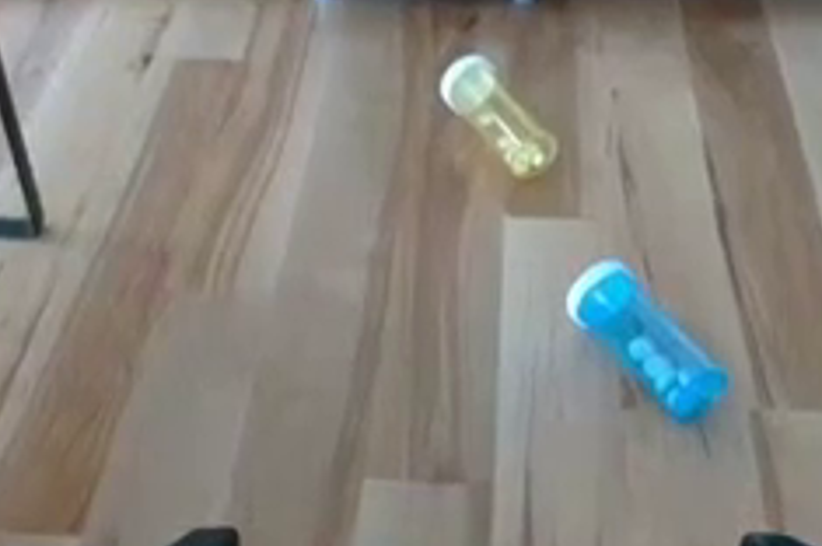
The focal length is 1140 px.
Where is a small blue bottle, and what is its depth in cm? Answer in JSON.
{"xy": [673, 369], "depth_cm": 39.9}
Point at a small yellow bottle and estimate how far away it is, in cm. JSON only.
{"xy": [473, 89], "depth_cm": 51.1}
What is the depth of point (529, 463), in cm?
38.9
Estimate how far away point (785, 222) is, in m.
0.47
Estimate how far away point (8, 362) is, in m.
0.42
